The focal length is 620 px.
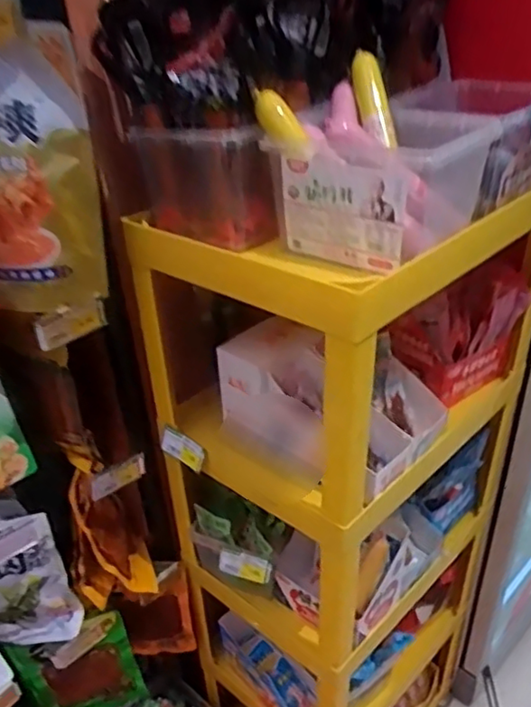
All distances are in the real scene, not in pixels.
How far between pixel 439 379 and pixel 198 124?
48.2 centimetres

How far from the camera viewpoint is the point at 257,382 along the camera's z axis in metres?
0.82

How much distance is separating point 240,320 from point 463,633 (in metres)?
0.89

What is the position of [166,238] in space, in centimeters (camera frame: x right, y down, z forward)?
(-11.4, -12.7, 73.3)

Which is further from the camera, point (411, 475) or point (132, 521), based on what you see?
point (132, 521)

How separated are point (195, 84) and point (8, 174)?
0.712ft

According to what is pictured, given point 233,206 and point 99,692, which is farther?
point 99,692

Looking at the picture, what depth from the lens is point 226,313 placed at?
0.99 meters

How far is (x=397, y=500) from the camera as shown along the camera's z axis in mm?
787

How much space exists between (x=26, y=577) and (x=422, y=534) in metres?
0.62

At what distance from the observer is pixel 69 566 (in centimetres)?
91.4

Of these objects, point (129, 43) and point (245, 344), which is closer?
point (129, 43)

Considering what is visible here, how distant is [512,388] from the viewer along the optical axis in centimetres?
99.6

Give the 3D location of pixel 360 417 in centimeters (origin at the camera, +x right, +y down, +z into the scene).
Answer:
(9.8, 6.8, 64.2)

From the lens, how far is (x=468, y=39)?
3.167 feet

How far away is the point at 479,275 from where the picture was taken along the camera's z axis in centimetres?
92.7

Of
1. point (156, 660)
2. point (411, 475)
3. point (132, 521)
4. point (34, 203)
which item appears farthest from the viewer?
point (156, 660)

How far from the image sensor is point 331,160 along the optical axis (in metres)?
0.64

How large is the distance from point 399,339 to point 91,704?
2.745 ft

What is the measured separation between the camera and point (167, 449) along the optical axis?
902 millimetres

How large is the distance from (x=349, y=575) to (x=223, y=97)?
1.848ft

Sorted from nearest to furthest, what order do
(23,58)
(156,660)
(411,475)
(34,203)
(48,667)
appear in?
(23,58) < (34,203) < (411,475) < (48,667) < (156,660)

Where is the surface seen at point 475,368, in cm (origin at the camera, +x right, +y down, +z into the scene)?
(31.2, 2.7, 94.4)
